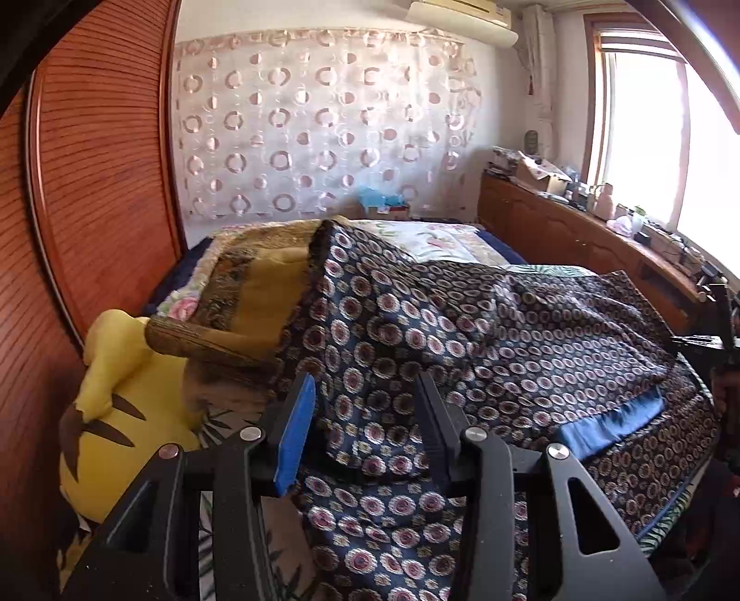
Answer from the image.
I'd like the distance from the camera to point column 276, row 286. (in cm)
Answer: 24.2 cm
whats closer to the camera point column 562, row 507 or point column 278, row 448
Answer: Point column 562, row 507
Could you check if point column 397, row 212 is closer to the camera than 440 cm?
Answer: Yes
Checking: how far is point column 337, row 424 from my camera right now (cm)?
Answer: 15.3 cm
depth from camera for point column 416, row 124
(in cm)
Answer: 163.1 cm
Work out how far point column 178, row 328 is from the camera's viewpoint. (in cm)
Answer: 16.7 cm
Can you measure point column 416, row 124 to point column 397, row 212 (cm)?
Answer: 67.2 cm
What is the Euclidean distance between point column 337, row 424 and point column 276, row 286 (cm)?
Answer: 13.7 cm
